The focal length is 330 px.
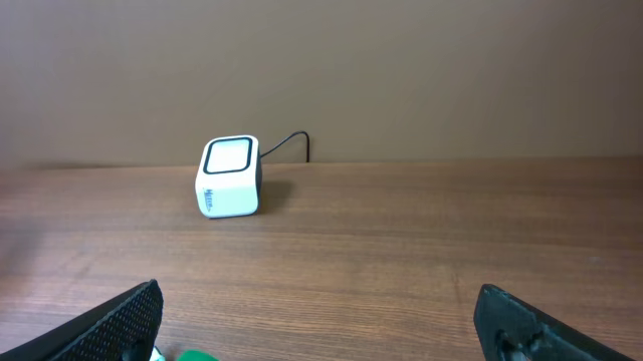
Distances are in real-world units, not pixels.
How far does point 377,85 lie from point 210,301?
0.42 metres

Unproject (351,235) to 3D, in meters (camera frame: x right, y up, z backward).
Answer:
(0.042, -0.072, -0.421)

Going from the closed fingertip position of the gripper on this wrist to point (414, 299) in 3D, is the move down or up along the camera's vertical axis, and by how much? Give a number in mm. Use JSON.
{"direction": "down", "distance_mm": 82}

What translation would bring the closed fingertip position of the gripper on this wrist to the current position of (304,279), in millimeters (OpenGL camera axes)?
(-15, -74, -261)

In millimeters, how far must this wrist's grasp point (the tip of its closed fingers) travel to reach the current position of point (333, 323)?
228

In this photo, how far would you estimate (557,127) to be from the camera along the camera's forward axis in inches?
21.33

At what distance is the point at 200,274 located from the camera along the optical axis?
0.38m

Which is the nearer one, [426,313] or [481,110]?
[426,313]

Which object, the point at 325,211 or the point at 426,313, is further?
the point at 325,211

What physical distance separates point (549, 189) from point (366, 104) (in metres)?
0.31

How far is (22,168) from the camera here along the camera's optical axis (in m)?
0.77

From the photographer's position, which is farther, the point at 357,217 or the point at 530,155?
the point at 530,155

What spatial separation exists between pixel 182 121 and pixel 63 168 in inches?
13.84

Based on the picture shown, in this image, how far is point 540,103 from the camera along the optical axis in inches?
20.79

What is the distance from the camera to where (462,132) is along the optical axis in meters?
0.57

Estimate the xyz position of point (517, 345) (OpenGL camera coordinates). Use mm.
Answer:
(47, -39, -75)

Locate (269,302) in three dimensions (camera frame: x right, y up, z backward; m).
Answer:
(-0.050, -0.125, -0.331)

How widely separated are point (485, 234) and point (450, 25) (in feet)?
1.04

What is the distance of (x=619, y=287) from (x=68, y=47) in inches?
35.01

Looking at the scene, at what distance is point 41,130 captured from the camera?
712mm

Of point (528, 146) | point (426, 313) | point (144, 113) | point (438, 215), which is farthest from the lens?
point (144, 113)

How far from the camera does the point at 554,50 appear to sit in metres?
0.49

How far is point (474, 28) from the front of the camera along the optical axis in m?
0.49

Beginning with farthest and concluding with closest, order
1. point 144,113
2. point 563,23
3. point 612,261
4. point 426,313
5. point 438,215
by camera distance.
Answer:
point 144,113 > point 563,23 > point 438,215 > point 612,261 > point 426,313

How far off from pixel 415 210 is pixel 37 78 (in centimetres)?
77.0

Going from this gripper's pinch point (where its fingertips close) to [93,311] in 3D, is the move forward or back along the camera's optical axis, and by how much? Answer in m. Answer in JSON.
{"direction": "back", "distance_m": 0.023}

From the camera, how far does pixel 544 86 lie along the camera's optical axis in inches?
20.27
